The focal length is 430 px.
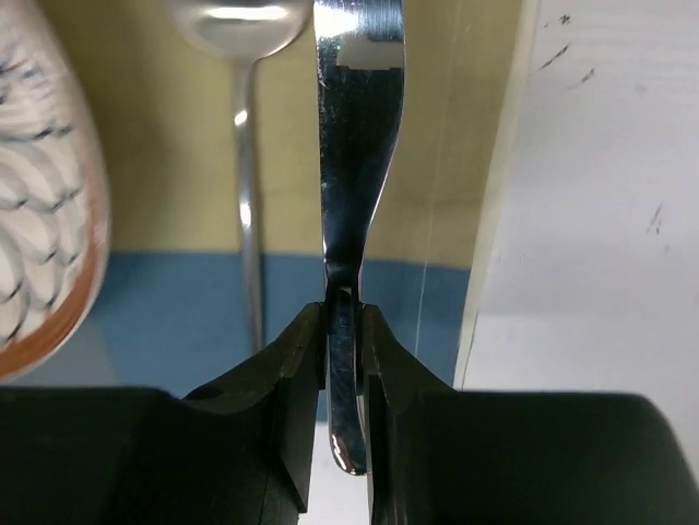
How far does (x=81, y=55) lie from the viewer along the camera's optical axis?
0.466 feet

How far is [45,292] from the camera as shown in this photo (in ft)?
0.545

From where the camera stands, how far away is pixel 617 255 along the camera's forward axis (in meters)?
0.191

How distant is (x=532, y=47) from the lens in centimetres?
14.6

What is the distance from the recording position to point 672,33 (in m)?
0.145

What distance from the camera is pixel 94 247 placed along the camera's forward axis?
144mm

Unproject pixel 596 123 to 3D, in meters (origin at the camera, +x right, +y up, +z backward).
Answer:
(0.090, 0.051, -0.161)

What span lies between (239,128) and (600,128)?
13.6 cm

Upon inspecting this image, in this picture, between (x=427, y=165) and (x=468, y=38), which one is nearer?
(x=468, y=38)

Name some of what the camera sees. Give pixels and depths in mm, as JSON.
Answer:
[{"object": "blade", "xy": [358, 131], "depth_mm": 112}]

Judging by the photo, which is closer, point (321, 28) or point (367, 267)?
point (321, 28)

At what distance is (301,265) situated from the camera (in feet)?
0.617

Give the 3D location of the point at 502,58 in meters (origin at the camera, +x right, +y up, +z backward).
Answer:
(0.050, 0.070, -0.147)

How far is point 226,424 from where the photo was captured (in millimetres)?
44

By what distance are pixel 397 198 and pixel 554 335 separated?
11.2 cm

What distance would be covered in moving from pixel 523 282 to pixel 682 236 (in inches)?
2.79

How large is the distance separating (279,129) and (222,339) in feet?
0.353

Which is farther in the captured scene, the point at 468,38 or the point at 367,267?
the point at 367,267
